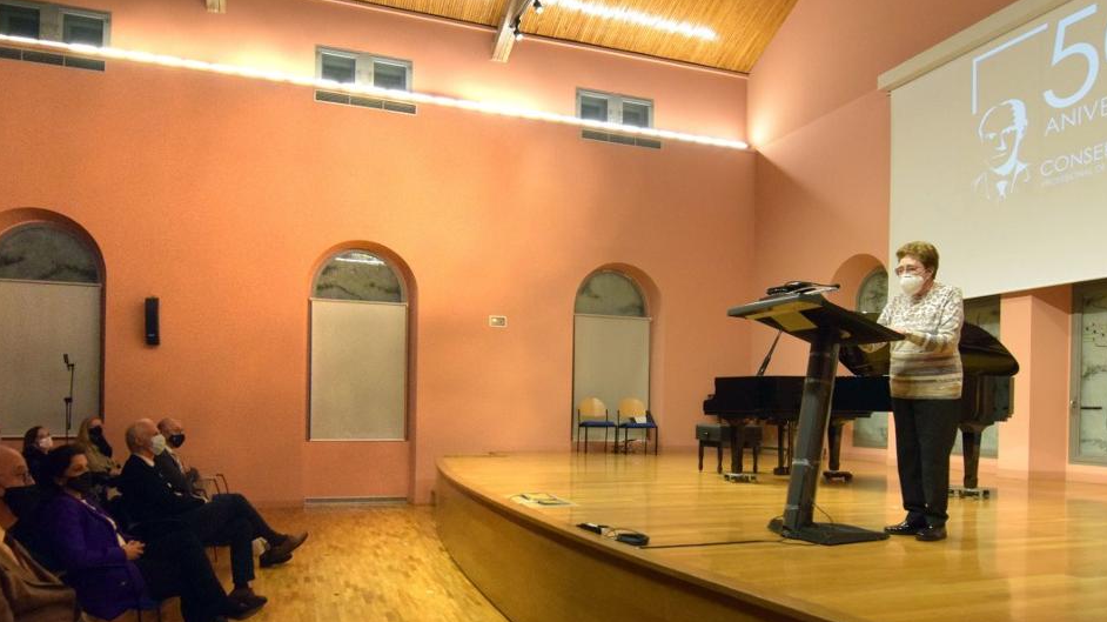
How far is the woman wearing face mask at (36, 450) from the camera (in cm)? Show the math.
Opposite edges: (48, 428), (28, 472)
Physical size ≈ 31.5 cm
Size in the image = √((48 - 28)² + (472 - 428)²) = 48 px
Focal length ≈ 790 px
Depth = focal length × physical size / size in the image = 790 × 31.5 / 48 = 518.4 cm
